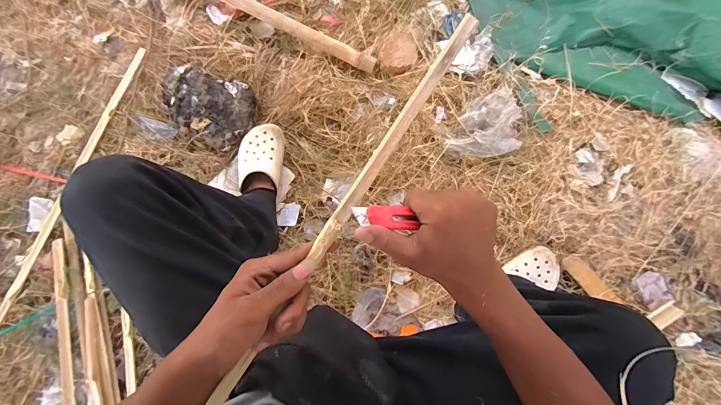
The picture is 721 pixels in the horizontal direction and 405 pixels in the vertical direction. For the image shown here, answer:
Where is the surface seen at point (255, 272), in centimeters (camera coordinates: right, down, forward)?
(-9.4, 6.3, 31.2)

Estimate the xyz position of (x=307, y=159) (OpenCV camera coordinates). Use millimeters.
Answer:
(-132, -107, 863)

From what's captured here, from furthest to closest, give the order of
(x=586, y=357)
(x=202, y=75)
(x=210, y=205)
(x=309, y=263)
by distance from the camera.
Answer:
(x=202, y=75) > (x=210, y=205) > (x=586, y=357) > (x=309, y=263)

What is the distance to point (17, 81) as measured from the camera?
88.9 centimetres

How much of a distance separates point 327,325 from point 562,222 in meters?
0.622

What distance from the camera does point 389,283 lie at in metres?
0.809

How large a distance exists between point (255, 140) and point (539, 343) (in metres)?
0.707

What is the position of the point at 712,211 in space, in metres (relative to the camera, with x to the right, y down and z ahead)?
(0.825, 0.020, 0.810)

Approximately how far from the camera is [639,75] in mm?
872

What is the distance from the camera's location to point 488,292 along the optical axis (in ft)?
1.042

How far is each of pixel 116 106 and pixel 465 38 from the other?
913 millimetres

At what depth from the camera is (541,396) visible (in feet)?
1.054

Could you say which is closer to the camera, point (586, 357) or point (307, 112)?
point (586, 357)

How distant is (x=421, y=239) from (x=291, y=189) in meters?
0.591

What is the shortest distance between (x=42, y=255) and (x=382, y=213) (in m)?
0.915

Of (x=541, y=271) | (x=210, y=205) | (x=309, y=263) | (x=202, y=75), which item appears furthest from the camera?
(x=202, y=75)

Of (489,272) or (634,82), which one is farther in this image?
(634,82)

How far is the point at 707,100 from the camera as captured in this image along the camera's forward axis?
2.957 ft

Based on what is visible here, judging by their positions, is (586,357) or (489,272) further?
(586,357)

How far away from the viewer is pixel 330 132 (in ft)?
2.862

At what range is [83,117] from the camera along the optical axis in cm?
87.5

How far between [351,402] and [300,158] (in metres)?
0.583

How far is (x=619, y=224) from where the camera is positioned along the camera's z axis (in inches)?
31.37
